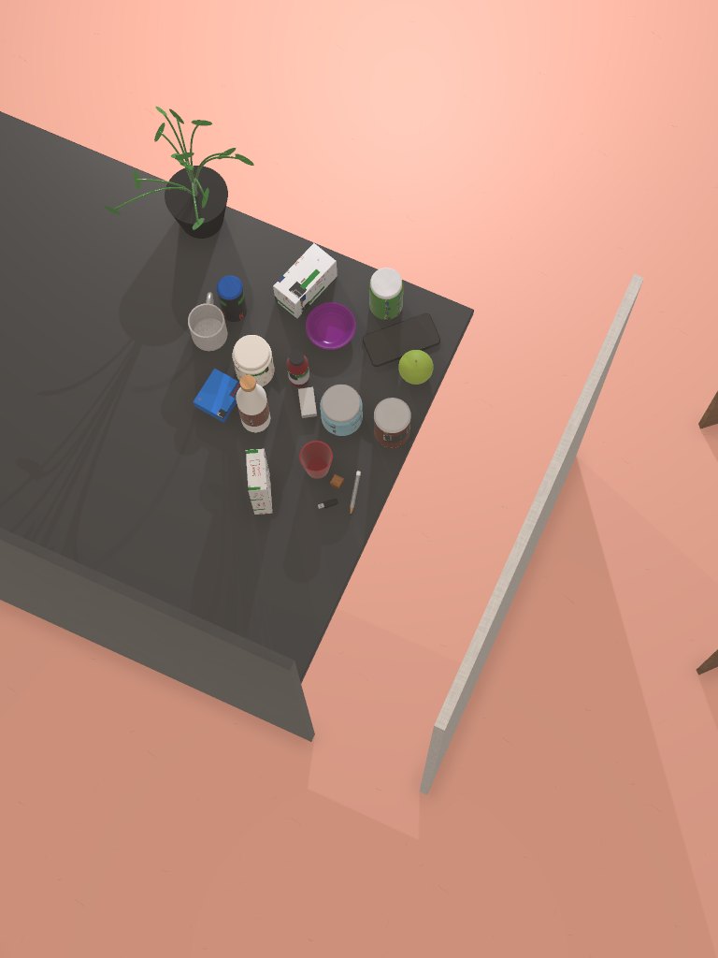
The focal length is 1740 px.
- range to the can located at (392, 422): 345 centimetres
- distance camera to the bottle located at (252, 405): 341 centimetres
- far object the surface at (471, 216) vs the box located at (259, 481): The surface at (471, 216)
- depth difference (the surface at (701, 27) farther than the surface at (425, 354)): 101 centimetres
